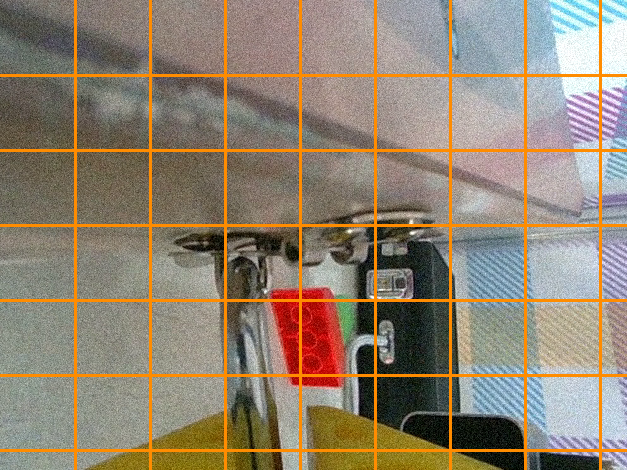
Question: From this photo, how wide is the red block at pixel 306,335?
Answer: 3.6 cm.

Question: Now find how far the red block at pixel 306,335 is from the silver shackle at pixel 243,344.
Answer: 22.4 cm.

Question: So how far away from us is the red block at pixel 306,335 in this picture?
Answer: 28.8 cm.

